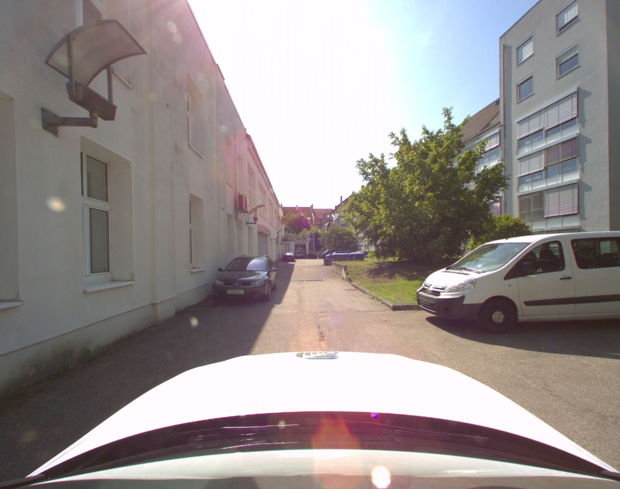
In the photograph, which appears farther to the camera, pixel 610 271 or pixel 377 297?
pixel 377 297

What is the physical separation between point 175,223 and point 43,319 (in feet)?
12.3

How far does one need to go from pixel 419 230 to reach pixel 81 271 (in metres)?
15.4

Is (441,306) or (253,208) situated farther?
(253,208)

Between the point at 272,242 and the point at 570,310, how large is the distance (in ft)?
97.5

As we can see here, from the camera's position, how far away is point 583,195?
17359mm

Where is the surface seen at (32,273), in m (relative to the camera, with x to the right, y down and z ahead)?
(-3.29, 0.34, 3.15)

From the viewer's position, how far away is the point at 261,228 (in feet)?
68.4

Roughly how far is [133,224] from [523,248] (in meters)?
7.46

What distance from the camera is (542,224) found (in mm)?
20101

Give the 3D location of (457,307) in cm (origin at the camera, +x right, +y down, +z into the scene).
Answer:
(278, 117, 489)

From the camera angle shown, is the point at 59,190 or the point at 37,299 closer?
the point at 37,299

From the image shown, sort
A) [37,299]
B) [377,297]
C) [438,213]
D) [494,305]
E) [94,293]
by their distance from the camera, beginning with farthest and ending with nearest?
[438,213]
[377,297]
[494,305]
[94,293]
[37,299]

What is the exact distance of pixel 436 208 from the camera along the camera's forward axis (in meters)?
14.3

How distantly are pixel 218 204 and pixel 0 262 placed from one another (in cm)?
738

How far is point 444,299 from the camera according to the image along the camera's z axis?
506 cm

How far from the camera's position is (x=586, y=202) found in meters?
17.2

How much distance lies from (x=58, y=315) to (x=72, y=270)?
61 centimetres

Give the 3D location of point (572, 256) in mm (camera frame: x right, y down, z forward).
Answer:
(5751, 270, 5672)

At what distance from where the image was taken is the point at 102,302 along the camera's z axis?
13.9 feet

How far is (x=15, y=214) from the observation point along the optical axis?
3062 millimetres

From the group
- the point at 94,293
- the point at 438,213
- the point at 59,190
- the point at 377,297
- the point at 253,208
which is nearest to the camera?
the point at 59,190

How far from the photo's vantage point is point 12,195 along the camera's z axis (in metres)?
3.08
